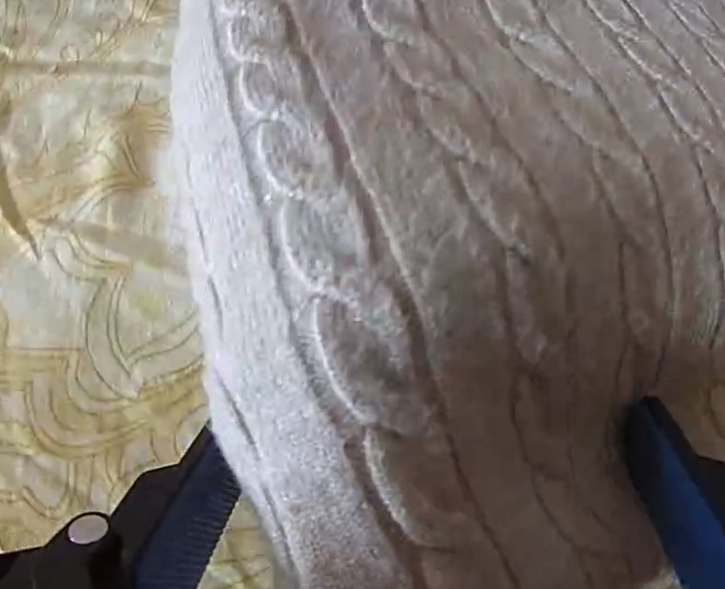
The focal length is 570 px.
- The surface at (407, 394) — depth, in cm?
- 8.3 centimetres
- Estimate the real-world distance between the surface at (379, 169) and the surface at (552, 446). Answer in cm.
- 5.5 centimetres
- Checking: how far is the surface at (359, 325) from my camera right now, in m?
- 0.084 metres
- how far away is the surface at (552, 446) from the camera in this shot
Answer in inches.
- 3.5 inches
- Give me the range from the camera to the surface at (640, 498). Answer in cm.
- 9.0 centimetres
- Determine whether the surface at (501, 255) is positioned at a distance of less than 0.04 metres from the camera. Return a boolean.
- false
